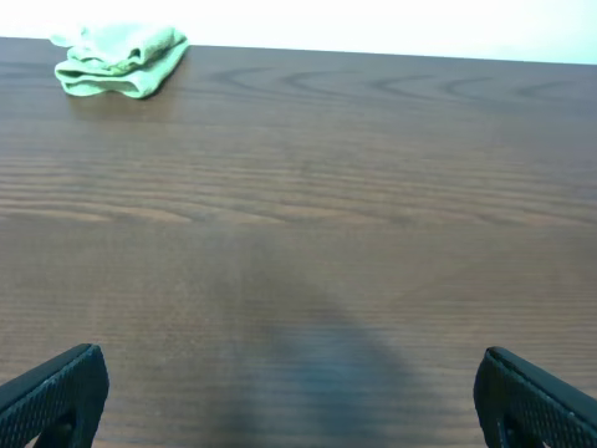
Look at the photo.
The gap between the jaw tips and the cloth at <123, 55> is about 43 centimeters.
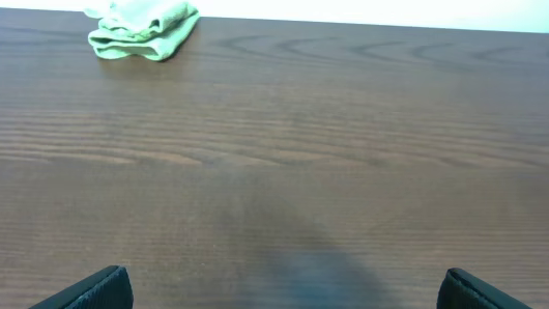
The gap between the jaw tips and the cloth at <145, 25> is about 43 centimeters.
